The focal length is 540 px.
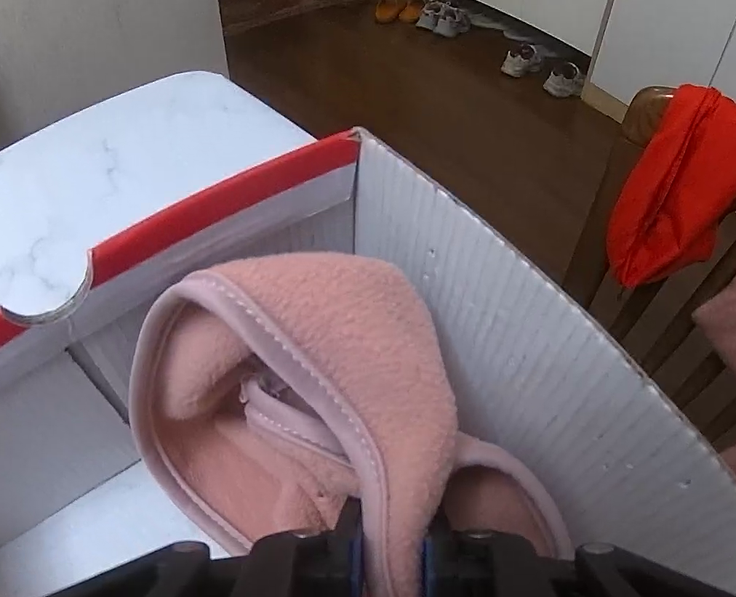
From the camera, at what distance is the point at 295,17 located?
2.100 meters

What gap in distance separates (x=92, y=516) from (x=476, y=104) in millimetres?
1664

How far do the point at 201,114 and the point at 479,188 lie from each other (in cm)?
113.6

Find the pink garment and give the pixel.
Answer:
[337, 354]

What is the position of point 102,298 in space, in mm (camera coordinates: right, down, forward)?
(-126, -4, 238)

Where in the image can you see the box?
(553, 354)

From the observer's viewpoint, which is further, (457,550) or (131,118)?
(131,118)

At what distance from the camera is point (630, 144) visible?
0.418 m

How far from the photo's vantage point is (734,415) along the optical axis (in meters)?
0.460

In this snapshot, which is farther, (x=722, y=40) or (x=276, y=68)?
(x=276, y=68)

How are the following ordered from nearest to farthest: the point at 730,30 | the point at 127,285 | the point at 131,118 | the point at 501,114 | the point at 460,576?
the point at 460,576 → the point at 127,285 → the point at 131,118 → the point at 730,30 → the point at 501,114

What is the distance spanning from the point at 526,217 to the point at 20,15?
48.42 inches

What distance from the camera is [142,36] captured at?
3.062ft

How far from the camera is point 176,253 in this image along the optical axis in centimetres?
25.0

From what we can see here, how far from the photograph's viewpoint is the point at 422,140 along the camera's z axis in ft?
5.021

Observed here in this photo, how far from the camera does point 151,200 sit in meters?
0.297

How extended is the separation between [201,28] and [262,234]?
964mm

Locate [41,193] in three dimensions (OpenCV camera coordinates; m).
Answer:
(-0.214, -0.077, 0.308)

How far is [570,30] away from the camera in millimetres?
1618
